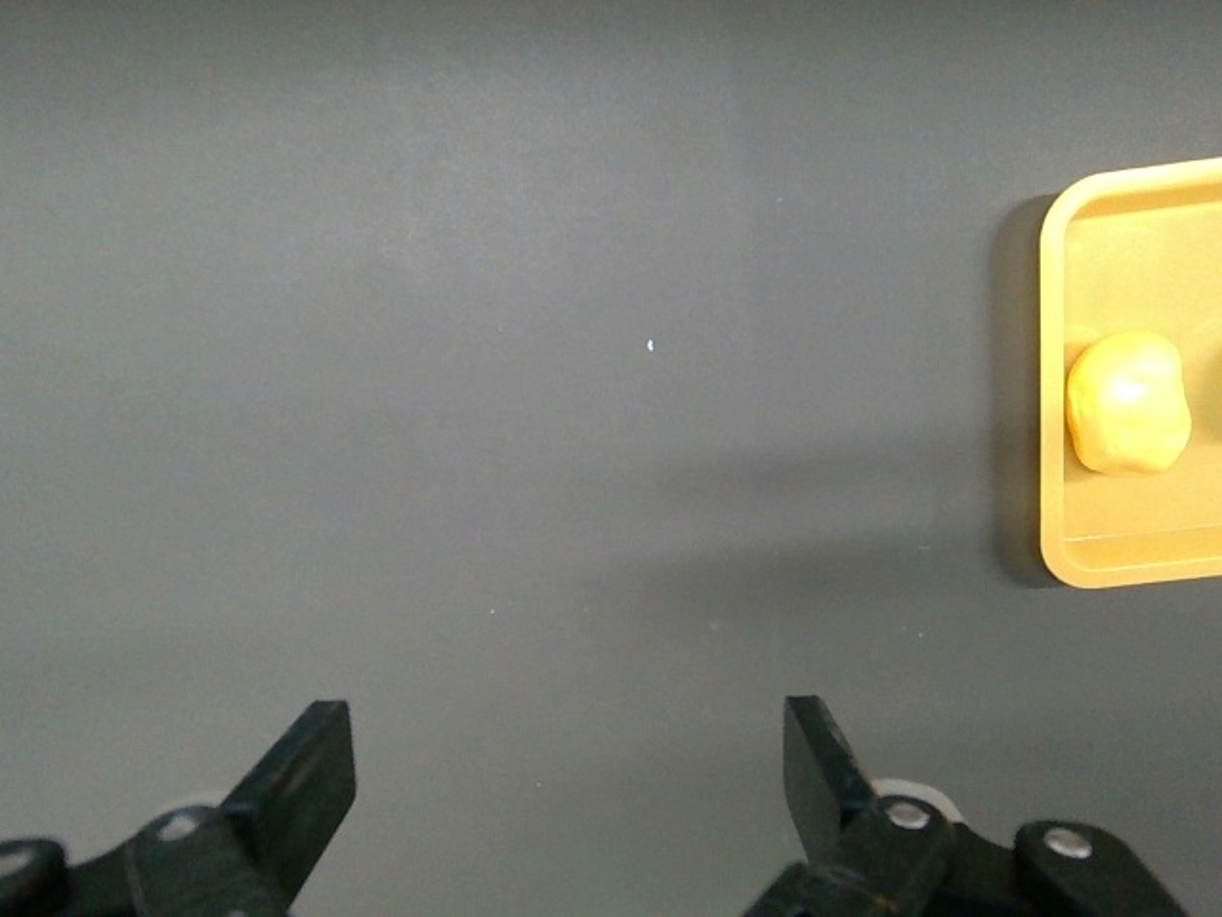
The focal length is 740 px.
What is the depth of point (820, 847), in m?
0.120
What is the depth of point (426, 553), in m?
0.517
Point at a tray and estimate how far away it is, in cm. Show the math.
Position in the image: (1131, 243)
Edges: (1131, 170), (1131, 583)
Size in the image = 583 - 170 = 413 px
Physical size ≈ 25.8 cm
Distance = focal length * physical size / size in the image = 740 * 25.8 / 413 = 46.2 cm
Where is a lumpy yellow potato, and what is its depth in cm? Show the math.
Position in the image: (1127, 405)
Edges: (1114, 336), (1138, 473)
Size in the image = sqrt((1138 - 1114)^2 + (473 - 336)^2) = 139 px
Physical size ≈ 8.6 cm
Distance = focal length * physical size / size in the image = 740 * 8.6 / 139 = 45.8 cm
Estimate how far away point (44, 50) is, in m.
0.457
